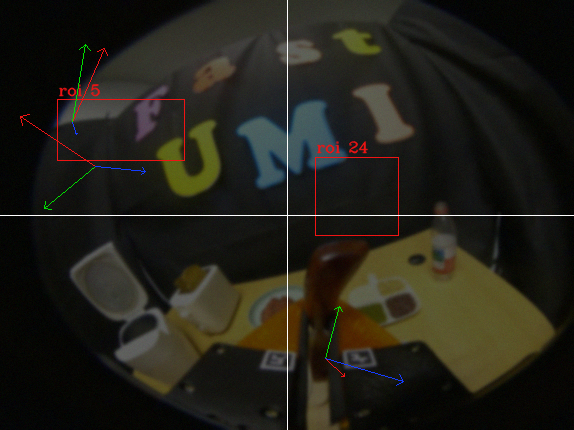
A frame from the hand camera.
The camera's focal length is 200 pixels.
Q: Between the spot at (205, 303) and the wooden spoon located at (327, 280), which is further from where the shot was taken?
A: Comparing how far the wooden spoon located at (327, 280) and the spot at (205, 303) are from the camera, the farther is the spot at (205, 303).
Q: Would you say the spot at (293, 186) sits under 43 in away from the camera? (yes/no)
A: yes
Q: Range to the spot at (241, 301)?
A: The image puts the spot at (241, 301) at a depth of 24.2 in.
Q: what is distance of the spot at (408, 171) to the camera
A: The z-distance from the camera to the spot at (408, 171) is 24.0 in.
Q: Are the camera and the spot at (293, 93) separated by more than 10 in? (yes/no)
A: yes
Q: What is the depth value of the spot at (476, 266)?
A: The camera sees the spot at (476, 266) at a depth of 11.3 in.
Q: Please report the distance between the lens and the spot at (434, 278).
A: The scene depth at the spot at (434, 278) is 13.5 in.
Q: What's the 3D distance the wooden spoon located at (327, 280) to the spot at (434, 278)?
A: distance from the wooden spoon located at (327, 280) to the spot at (434, 278) is roughly 17.5 in
